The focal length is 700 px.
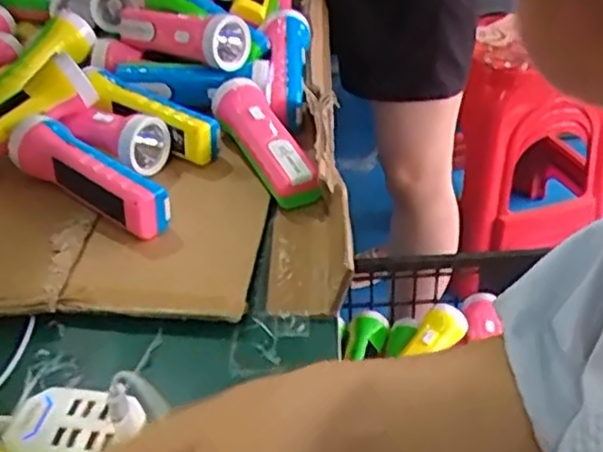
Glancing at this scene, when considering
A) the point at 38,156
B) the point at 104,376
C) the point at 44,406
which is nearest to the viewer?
the point at 44,406

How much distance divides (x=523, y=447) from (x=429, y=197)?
2.815 feet

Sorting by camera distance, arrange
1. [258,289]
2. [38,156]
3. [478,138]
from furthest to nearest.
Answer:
[478,138] → [38,156] → [258,289]

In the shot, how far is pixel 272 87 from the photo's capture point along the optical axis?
2.280ft

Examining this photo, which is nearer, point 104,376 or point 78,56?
point 104,376

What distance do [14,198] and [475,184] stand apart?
3.378 feet

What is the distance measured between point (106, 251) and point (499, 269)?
1.791ft

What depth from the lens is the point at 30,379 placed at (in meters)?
0.46

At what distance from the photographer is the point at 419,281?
90.9 centimetres

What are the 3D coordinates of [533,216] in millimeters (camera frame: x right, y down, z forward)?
(511, -21, 1547)

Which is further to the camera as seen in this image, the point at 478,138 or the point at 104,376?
the point at 478,138

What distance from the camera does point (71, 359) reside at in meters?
0.47

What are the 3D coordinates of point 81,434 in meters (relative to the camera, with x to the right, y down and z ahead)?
(-0.122, 0.116, 0.392)

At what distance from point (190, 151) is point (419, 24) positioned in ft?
1.73

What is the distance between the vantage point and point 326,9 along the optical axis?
0.98m

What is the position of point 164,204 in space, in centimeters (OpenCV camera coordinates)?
(-10.8, -1.7, 56.0)

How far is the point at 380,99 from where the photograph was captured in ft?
3.52

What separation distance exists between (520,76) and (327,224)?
0.96 metres

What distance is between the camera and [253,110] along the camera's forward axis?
0.66m

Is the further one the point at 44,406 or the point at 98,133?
the point at 98,133

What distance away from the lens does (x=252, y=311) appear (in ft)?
1.65

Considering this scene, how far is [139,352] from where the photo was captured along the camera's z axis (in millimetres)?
478

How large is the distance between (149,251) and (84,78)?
18.1 centimetres
